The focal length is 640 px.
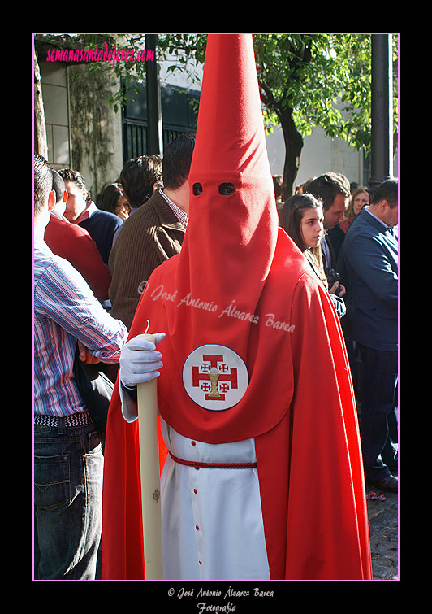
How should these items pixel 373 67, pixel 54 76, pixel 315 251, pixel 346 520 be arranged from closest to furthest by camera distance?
1. pixel 346 520
2. pixel 315 251
3. pixel 373 67
4. pixel 54 76

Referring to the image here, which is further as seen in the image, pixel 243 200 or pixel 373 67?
pixel 373 67

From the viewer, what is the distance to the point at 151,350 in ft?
7.06

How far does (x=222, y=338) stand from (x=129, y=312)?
143 centimetres

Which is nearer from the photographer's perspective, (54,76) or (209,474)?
(209,474)

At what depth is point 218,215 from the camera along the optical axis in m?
2.15

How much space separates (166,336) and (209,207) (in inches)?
19.8

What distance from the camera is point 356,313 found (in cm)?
493

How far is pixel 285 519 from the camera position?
217 cm

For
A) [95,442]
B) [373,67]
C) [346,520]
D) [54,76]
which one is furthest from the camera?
[54,76]

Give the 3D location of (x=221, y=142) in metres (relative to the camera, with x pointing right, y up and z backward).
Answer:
(0.02, 0.55, -2.14)

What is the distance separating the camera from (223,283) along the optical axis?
2.15 metres

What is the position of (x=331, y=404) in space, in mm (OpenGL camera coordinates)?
(380, -320, -2100)

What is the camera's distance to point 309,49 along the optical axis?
9.04 m

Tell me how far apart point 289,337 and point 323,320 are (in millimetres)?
125

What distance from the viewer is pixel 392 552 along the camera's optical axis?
13.2 feet

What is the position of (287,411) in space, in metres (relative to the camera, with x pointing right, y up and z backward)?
(0.24, -0.35, -2.14)

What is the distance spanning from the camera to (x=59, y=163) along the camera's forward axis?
11039mm

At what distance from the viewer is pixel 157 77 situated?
7000 millimetres

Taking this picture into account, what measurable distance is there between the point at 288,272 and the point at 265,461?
0.64 meters

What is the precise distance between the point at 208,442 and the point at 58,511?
35.6 inches

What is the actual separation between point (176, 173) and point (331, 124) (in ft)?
24.8

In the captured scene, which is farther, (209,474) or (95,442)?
(95,442)
